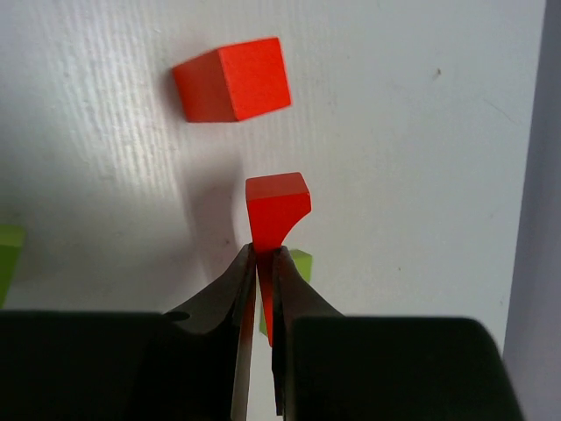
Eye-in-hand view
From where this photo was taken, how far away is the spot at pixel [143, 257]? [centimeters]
~15.9 cm

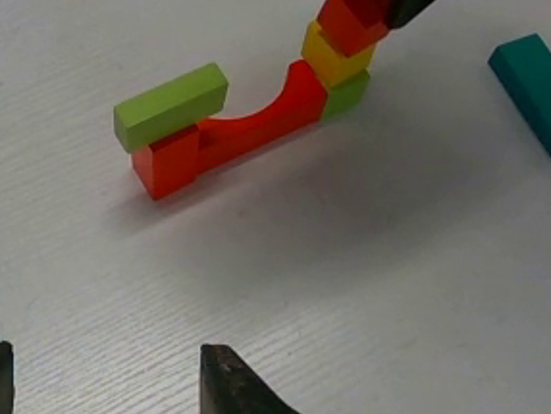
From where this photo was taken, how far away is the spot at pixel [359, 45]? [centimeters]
~36.5 cm

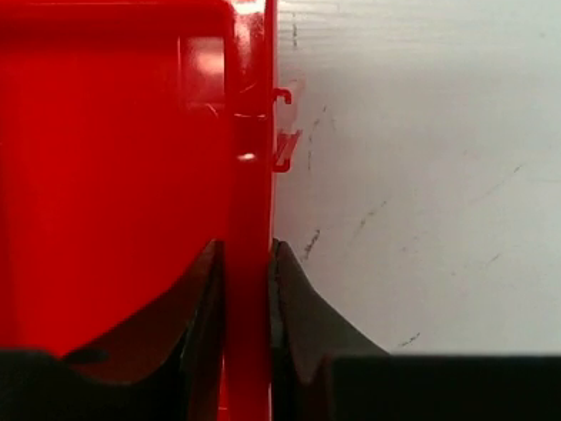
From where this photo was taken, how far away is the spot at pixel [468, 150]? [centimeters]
~21.6 cm

